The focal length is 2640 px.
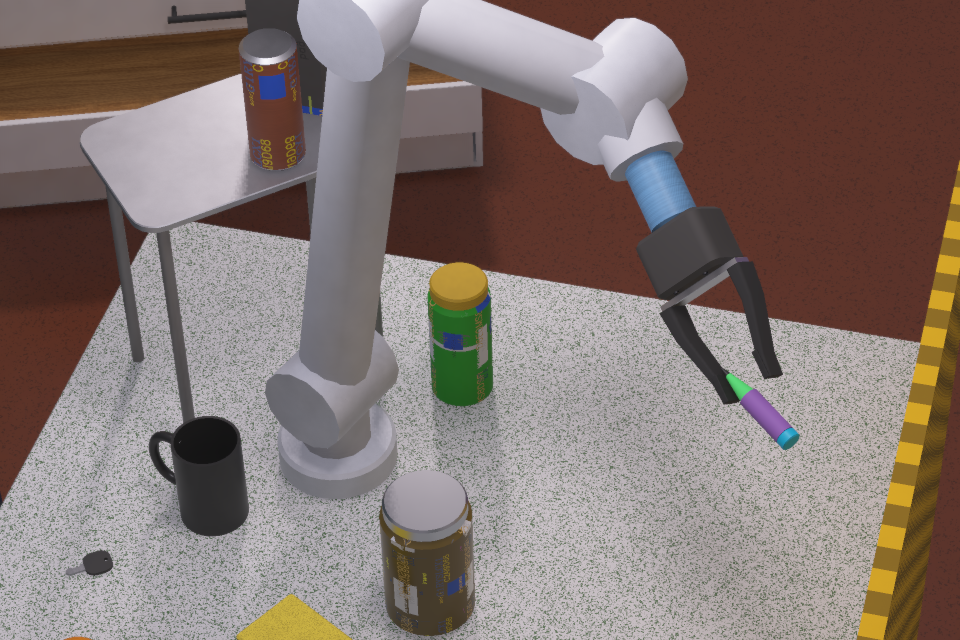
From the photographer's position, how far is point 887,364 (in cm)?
271.8

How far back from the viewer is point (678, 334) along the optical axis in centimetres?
223.8

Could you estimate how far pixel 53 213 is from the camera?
419.6 cm

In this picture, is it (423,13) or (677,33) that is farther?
(677,33)

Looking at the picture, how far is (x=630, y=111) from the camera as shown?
7.314 feet

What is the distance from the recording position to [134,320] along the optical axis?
8.873ft

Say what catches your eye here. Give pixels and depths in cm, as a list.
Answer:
- can (272,99): 242.8 cm

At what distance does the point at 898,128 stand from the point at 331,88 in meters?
2.21

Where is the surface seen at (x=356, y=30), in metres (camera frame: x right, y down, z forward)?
(-0.101, -0.236, 2.152)

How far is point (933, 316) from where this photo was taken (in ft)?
7.60

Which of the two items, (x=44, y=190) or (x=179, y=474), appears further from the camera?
(x=44, y=190)

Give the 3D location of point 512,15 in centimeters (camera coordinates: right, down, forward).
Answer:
(2.7, -25.6, 222.3)

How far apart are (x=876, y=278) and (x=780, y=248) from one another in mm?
158

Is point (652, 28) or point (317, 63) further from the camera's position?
point (317, 63)

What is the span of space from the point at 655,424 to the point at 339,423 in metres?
0.34

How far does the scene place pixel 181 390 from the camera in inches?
102.46

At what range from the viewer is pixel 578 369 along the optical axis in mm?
2723

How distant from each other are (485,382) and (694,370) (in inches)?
8.67
